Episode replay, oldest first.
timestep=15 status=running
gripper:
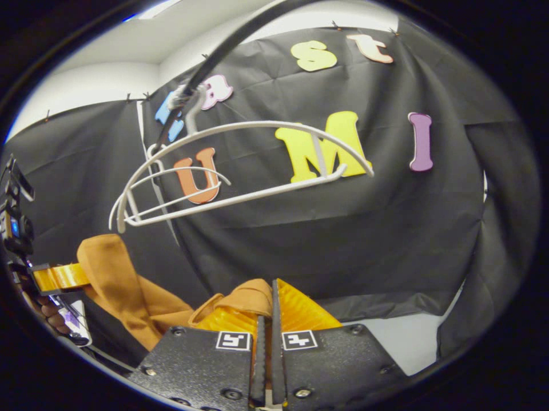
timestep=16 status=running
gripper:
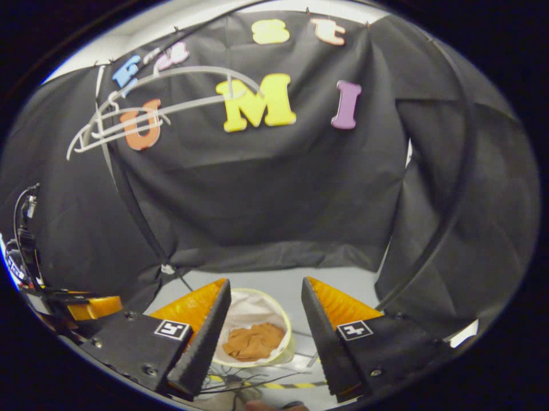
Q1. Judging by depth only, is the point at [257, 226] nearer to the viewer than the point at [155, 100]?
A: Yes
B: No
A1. B: No

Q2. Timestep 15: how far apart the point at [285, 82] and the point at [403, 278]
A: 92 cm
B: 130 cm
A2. B: 130 cm

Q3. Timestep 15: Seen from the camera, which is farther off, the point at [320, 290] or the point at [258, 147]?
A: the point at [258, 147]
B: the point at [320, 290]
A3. B: the point at [320, 290]

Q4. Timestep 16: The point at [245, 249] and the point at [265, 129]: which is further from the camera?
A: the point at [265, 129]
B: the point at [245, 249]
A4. B: the point at [245, 249]

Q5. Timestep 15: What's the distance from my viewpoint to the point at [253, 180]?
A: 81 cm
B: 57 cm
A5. A: 81 cm

